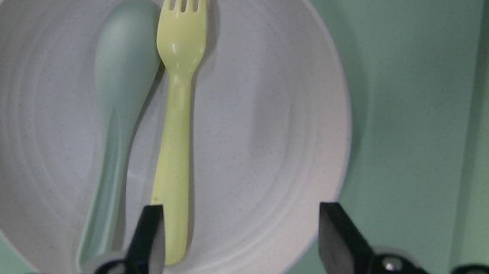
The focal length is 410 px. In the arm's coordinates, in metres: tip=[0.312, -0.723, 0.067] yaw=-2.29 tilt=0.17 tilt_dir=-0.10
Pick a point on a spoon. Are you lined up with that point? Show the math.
Spoon: pixel (127, 59)
Going straight down, the gripper lands at: (244, 188)
Error right in the image ≈ -0.059 m
Error up in the image ≈ 0.071 m
Image right, in the arm's axes = (cos(yaw), sin(yaw)) = (cos(-2.29), sin(-2.29)) = (-0.659, -0.752)
Image up, in the arm's axes = (-sin(yaw), cos(yaw)) = (0.752, -0.659)
Move = error right × image right + error up × image up = -0.059 × (-0.659, -0.752) + 0.071 × (0.752, -0.659) = (0.092, -0.002) m
Goal = tip + move = (0.312, -0.723) + (0.092, -0.002) = (0.404, -0.725) m
Distance to move = √(0.092² + (-0.002)²) = 0.092 m
Lined up (within 0.02 m)? 0.092 ≥ 0.02, so no
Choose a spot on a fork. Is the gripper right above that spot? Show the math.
Fork: pixel (182, 22)
Going straight down, the gripper lands at: (244, 188)
Error right in the image ≈ -0.029 m
Error up in the image ≈ 0.089 m
Image right, in the arm's axes = (cos(yaw), sin(yaw)) = (cos(-2.29), sin(-2.29)) = (-0.659, -0.752)
Image up, in the arm's axes = (-sin(yaw), cos(yaw)) = (0.752, -0.659)
Move = error right × image right + error up × image up = -0.029 × (-0.659, -0.752) + 0.089 × (0.752, -0.659) = (0.086, -0.037) m
Goal = tip + move = (0.312, -0.723) + (0.086, -0.037) = (0.398, -0.760) m
Distance to move = √(0.086² + (-0.037)²) = 0.094 m
Lined up (within 0.02 m)? 0.094 ≥ 0.02, so no
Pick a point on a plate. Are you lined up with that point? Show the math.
Plate: pixel (272, 115)
Going straight down, the gripper lands at: (244, 188)
Error right in the image ≈ 0.015 m
Error up in the image ≈ 0.040 m
Image right, in the arm's axes = (cos(yaw), sin(yaw)) = (cos(-2.29), sin(-2.29)) = (-0.659, -0.752)
Image up, in the arm's axes = (-sin(yaw), cos(yaw)) = (0.752, -0.659)
Move = error right × image right + error up × image up = 0.015 × (-0.659, -0.752) + 0.040 × (0.752, -0.659) = (0.020, -0.038) m
Goal = tip + move = (0.312, -0.723) + (0.020, -0.038) = (0.332, -0.761) m
Distance to move = √(0.020² + (-0.038)²) = 0.043 m
Lined up (within 0.02 m)? 0.043 ≥ 0.02, so no
